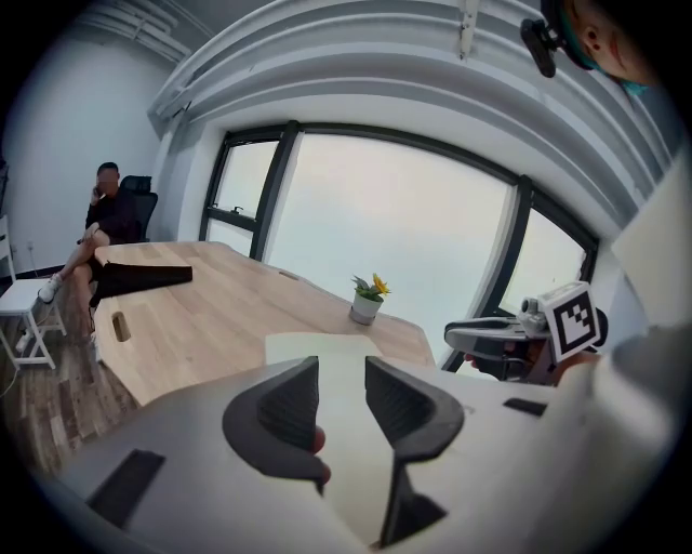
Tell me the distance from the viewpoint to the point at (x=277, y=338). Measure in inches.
11.3 inches

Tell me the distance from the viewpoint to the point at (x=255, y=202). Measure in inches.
50.4 inches

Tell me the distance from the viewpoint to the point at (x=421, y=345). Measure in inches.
21.3 inches

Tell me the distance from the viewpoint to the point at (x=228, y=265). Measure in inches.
26.9 inches

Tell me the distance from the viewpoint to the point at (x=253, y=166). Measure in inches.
48.5 inches

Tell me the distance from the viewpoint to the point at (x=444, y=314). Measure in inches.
38.0 inches

